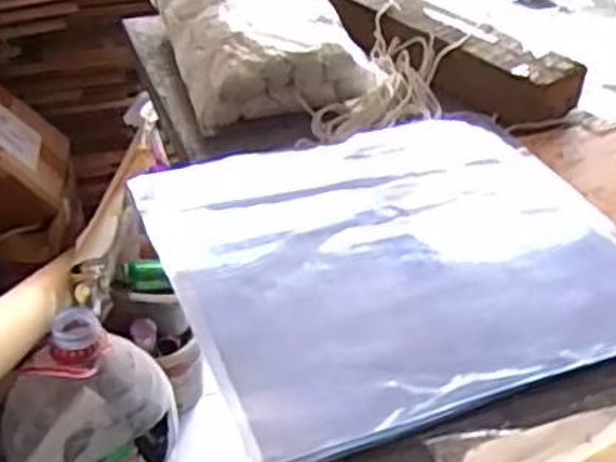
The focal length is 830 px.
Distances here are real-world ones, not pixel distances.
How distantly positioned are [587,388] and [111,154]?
1481mm

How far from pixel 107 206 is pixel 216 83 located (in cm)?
56.2

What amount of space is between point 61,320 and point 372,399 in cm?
75.0

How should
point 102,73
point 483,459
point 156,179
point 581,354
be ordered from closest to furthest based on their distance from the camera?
point 483,459 < point 581,354 < point 156,179 < point 102,73

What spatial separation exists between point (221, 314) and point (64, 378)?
2.074 feet

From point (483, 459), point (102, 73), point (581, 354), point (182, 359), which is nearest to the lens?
point (483, 459)

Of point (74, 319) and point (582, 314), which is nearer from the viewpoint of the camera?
point (582, 314)

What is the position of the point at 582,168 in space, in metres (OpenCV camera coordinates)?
(0.228, -0.052, 0.683)

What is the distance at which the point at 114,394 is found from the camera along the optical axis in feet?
3.850

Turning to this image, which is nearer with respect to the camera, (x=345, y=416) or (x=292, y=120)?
(x=345, y=416)

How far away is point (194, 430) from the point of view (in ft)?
5.224

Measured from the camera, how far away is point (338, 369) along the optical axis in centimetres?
49.2

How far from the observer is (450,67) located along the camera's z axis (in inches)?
30.43

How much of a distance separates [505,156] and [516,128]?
0.212 ft

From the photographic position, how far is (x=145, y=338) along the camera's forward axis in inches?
56.10

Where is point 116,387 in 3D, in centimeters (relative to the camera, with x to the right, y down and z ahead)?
(-26.9, 21.9, 117.5)

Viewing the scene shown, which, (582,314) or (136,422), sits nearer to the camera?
(582,314)

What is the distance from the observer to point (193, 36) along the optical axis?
0.766m

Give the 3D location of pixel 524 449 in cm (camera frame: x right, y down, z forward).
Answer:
(11.9, 12.0, 45.5)

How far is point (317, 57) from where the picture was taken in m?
0.710

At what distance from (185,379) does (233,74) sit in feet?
3.055

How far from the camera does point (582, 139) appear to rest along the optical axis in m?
0.725

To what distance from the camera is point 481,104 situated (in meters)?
0.758
